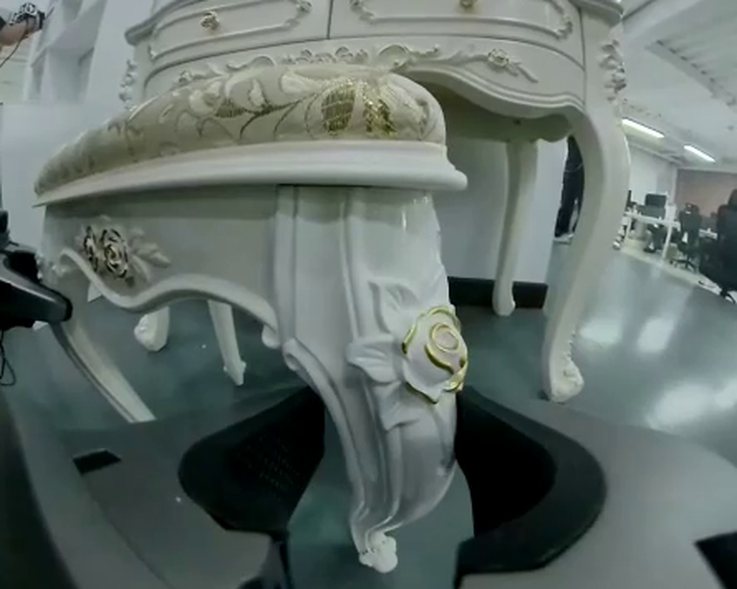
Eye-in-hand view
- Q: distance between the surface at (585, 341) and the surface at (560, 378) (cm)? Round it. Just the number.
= 31
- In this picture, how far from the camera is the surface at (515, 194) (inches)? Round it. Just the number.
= 23
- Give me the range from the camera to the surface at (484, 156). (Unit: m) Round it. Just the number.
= 0.64
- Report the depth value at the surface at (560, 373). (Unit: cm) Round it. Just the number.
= 41
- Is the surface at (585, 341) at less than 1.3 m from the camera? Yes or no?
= Yes.
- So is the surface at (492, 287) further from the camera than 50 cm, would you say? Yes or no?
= Yes.
